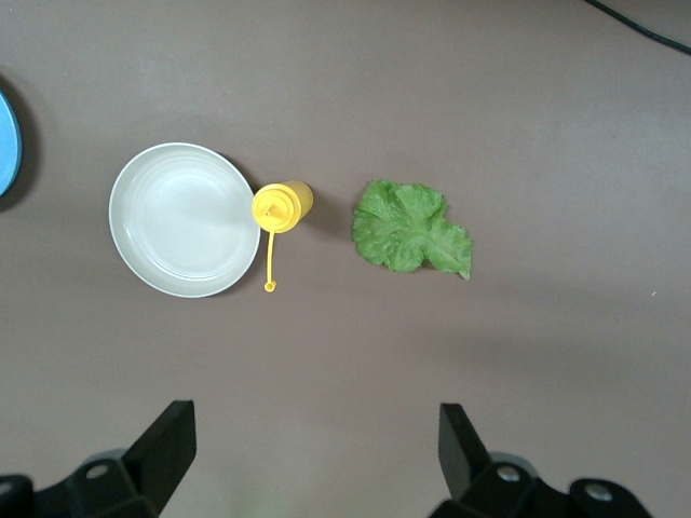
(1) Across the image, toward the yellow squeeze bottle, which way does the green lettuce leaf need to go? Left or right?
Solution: left
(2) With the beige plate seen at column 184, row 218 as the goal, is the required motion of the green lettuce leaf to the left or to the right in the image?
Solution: left
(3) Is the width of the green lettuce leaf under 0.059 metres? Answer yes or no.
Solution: no
